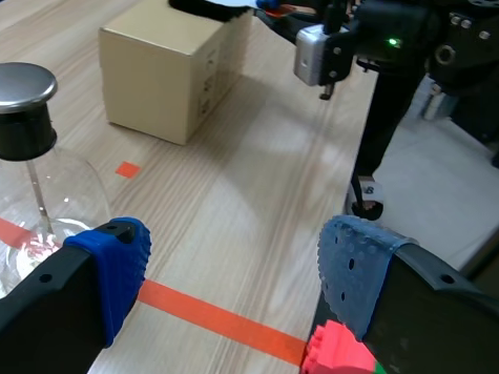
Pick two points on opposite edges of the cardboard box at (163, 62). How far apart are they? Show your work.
Real span ≈ 13.1 cm
Opposite edges: (124, 125), (193, 14)
Span in the image = √((193 − 124)² + (125 − 14)²) = 131 px
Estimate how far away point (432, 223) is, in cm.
139.3
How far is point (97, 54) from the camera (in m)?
0.55
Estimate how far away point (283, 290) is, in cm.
32.2
